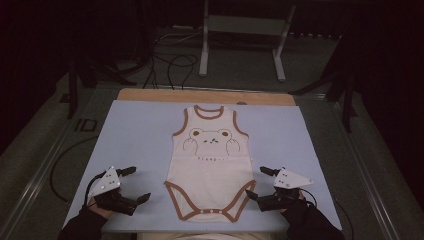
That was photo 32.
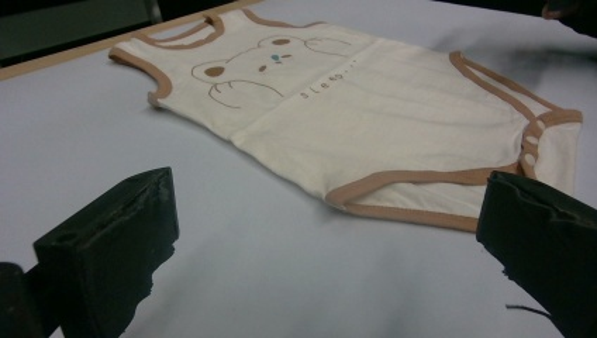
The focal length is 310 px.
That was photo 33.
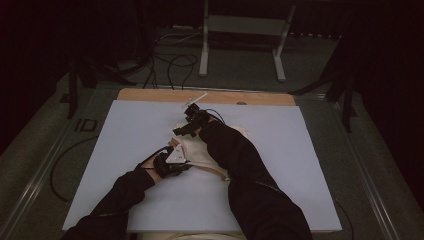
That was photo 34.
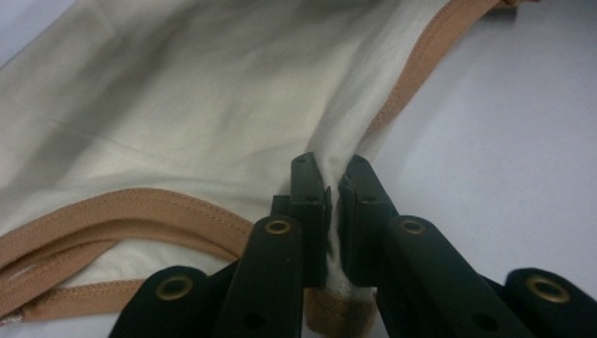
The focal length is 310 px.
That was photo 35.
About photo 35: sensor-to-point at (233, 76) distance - 14.2 cm.
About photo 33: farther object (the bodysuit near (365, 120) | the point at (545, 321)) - The bodysuit near (365, 120).
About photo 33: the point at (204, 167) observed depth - 21.4 cm.
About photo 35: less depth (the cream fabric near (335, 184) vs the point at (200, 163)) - The cream fabric near (335, 184).
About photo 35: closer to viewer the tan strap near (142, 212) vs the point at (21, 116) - The tan strap near (142, 212).
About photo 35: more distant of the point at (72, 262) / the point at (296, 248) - The point at (72, 262).
